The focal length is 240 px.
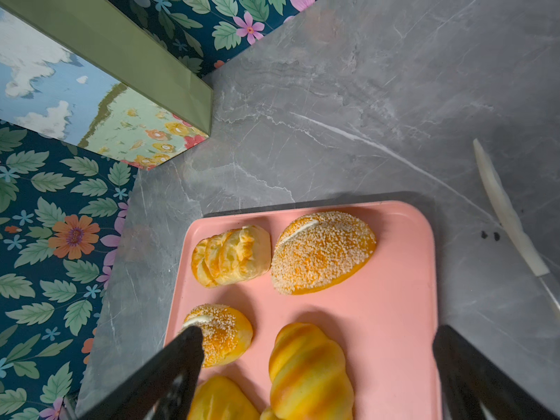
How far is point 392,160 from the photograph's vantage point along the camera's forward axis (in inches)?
8.51

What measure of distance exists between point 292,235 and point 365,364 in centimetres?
12.1

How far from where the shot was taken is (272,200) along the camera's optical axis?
1.055ft

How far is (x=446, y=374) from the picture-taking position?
3.21 inches

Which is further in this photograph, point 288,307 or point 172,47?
point 172,47

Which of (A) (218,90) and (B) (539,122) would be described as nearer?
(B) (539,122)

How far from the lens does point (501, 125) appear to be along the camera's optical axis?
6.26 inches

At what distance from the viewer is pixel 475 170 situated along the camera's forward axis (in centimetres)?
16.6

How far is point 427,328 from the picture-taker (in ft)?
0.547

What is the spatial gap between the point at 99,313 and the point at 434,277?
0.847 metres

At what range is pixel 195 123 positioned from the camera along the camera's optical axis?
0.475 meters

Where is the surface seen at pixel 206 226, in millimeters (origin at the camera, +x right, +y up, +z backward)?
(-115, -25, -410)

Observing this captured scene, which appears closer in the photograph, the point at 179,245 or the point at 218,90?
the point at 179,245

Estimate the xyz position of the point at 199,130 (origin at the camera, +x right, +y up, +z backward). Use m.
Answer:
(-0.149, 0.145, -0.480)

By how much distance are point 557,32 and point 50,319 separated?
0.990 m

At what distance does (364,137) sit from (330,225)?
4.28 inches

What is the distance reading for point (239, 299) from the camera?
319 mm

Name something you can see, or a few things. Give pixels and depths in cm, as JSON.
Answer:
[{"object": "knife", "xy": [510, 214], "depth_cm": 14.5}]
